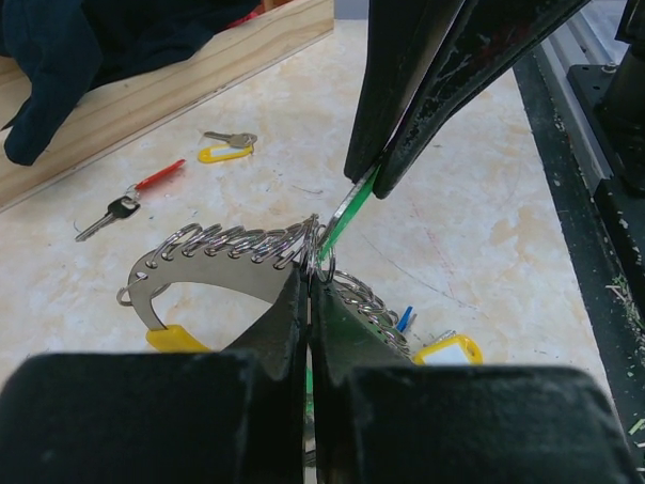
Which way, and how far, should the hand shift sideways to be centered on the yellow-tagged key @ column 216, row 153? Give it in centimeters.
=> Left: 8.7 centimeters
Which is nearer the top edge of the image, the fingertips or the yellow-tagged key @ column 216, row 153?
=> The yellow-tagged key @ column 216, row 153
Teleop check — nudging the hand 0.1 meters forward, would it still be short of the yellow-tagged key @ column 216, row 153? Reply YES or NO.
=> YES
